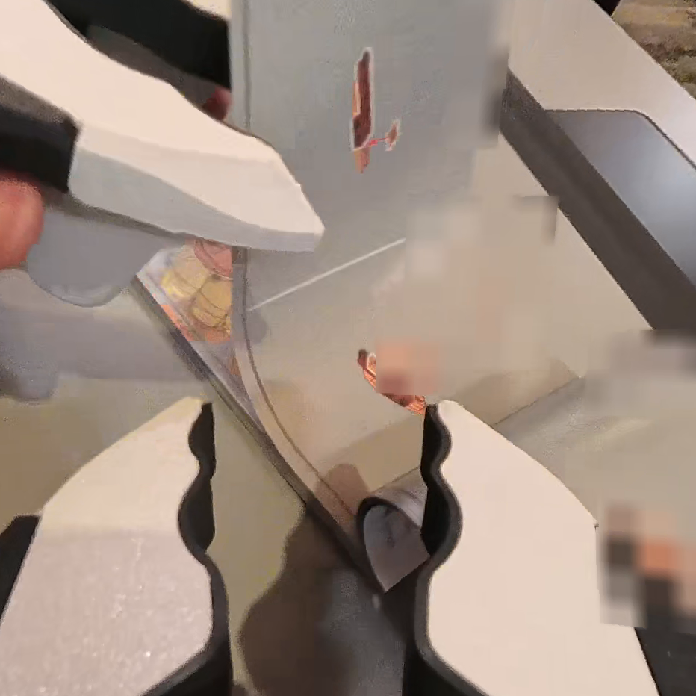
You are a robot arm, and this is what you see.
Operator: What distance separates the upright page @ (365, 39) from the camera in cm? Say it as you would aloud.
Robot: sixteen centimetres
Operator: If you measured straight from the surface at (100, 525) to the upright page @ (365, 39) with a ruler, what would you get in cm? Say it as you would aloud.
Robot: thirteen centimetres
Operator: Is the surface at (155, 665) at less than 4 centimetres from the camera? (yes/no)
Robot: no
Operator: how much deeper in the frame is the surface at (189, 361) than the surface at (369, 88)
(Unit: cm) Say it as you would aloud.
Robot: five centimetres
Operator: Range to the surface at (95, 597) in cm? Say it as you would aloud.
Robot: seven centimetres
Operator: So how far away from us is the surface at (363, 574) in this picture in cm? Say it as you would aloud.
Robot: eighteen centimetres
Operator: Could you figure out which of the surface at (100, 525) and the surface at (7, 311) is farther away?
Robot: the surface at (7, 311)
